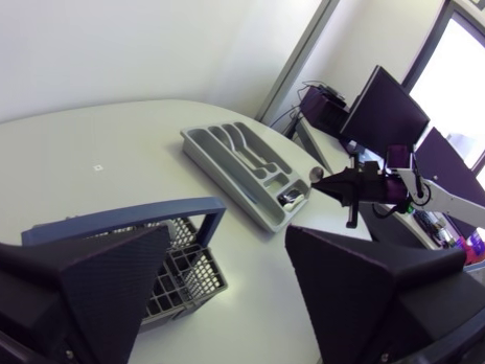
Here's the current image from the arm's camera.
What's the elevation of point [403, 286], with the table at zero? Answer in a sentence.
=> Relative to the table, the height of point [403, 286] is 35.6 cm.
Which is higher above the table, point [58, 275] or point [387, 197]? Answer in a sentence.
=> Of point [58, 275] and point [387, 197], point [58, 275] is higher.
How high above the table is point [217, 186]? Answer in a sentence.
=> Point [217, 186] is 0.0 cm above the table.
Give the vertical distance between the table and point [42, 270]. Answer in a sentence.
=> Relative to the table, the height of point [42, 270] is 32.7 cm.
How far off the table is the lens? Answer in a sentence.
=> The camera is 38.1 cm above the table.
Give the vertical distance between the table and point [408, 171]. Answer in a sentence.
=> Point [408, 171] is 32.0 cm above the table.
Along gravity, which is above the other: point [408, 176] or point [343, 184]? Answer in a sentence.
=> The one that's higher is point [408, 176].
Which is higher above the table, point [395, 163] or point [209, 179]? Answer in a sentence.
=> Of point [395, 163] and point [209, 179], point [395, 163] is higher.
